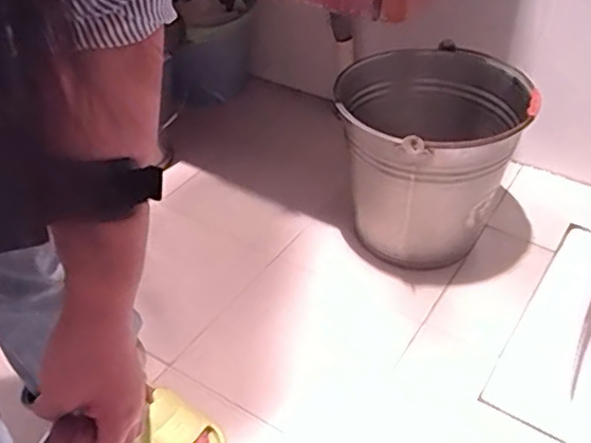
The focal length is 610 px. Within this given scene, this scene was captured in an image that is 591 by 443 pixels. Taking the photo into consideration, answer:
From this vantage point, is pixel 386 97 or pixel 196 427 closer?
pixel 196 427

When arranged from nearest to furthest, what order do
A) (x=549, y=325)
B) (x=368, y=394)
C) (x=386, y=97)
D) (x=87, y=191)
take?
(x=87, y=191)
(x=368, y=394)
(x=549, y=325)
(x=386, y=97)

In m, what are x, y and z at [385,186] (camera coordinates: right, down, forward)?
(0.156, -0.060, 1.043)

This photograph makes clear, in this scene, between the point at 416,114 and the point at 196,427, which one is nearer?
the point at 196,427

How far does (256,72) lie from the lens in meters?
1.844

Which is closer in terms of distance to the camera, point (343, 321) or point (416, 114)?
point (343, 321)

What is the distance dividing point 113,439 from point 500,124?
98.6 cm

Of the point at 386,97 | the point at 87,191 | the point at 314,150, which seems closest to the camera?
the point at 87,191

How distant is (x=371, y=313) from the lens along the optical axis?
1.069m

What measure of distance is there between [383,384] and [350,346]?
0.094m

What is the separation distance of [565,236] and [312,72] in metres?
0.781

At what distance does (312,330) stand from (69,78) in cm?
78.6

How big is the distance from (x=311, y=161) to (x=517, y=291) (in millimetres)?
872

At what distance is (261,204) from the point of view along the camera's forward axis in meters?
1.326

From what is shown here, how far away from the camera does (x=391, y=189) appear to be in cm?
104.0

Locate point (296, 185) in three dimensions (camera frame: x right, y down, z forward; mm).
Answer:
(4, -107, 1825)

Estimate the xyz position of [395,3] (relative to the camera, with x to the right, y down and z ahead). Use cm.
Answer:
(14.4, -31.0, 86.7)

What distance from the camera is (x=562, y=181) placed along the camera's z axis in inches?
51.30

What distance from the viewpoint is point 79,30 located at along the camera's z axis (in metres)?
0.324

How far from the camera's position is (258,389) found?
94.9 centimetres

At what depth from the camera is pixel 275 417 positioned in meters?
0.907

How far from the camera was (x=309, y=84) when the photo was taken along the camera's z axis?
1677mm

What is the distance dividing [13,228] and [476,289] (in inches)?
36.97
